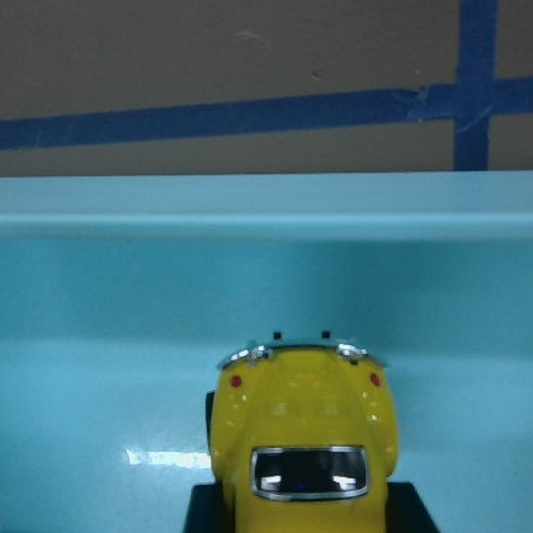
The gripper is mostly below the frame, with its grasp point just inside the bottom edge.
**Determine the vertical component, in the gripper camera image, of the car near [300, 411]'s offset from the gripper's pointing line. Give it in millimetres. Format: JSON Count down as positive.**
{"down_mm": -33}

